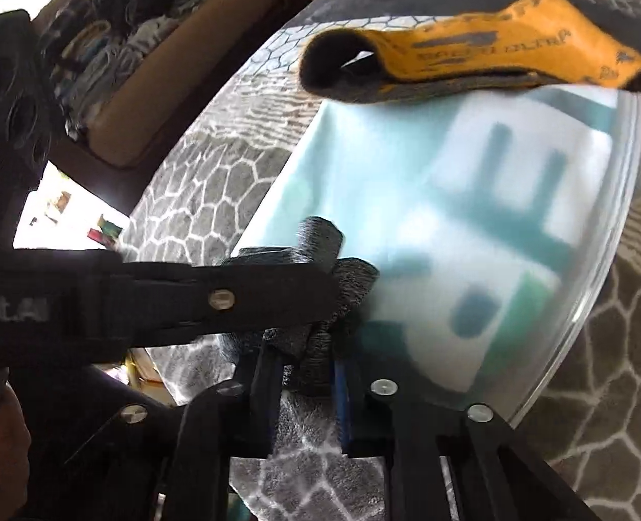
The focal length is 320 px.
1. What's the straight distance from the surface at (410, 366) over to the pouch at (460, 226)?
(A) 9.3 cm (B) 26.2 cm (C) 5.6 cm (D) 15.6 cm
(C) 5.6 cm
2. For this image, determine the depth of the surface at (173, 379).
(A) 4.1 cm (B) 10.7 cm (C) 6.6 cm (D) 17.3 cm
(D) 17.3 cm
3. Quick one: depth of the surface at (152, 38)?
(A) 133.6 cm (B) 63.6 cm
(B) 63.6 cm
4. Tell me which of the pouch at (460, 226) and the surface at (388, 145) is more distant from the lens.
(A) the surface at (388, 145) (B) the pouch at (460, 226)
(A) the surface at (388, 145)
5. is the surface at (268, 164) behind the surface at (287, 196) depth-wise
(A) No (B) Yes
(B) Yes
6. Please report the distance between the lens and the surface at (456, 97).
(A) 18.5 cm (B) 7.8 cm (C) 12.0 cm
(C) 12.0 cm
